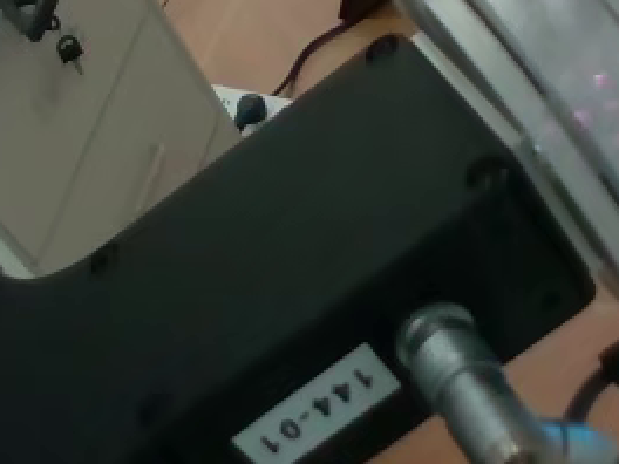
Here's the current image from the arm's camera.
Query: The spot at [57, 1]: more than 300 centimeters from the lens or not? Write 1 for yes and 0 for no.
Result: 0
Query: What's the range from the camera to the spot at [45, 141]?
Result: About 115 centimeters
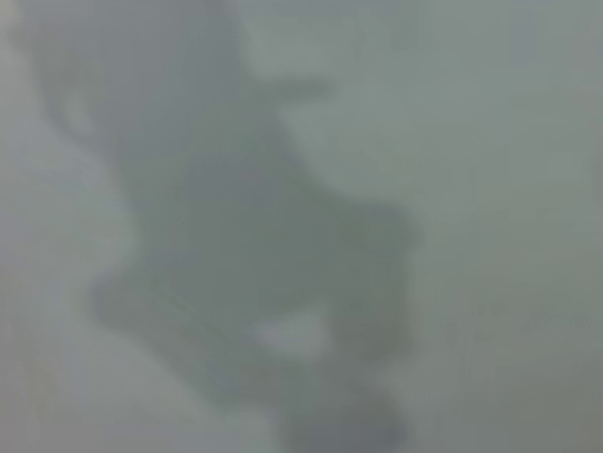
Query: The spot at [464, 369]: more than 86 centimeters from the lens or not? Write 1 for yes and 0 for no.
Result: 0
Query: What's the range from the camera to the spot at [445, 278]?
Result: About 37 centimeters
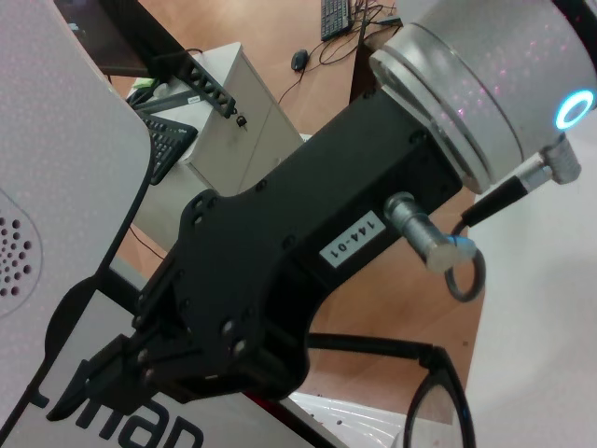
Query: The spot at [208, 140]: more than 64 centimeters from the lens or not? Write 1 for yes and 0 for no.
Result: 1
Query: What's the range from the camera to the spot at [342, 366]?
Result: About 128 centimeters
